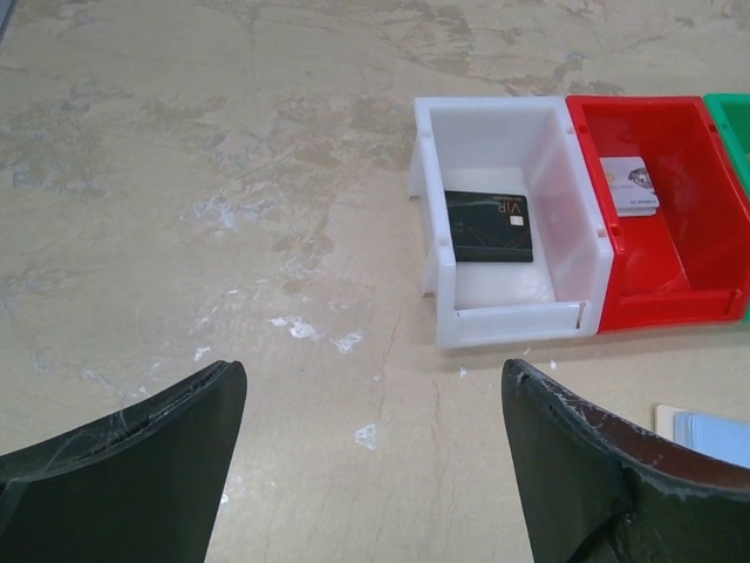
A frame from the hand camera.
[request] Knock the black card near (488, 216) into the white card near (633, 192): which way does the white card near (633, 192) go on camera, left or right?
[reply] Right.
[request] In photo terms, if a rope tied to the black card near (488, 216) is pulled rightwards, does the black card near (488, 216) move toward the centre or away from the centre?
[reply] Away from the centre.
[request] If you were moving the white bin near (495, 146) instead, would you move it right or left, as the camera sees it, to put it dead centre?
[reply] Left.
[request] If this photo were cropped to just its left half, would most of the white bin near (495, 146) survive the crop?
[reply] No.
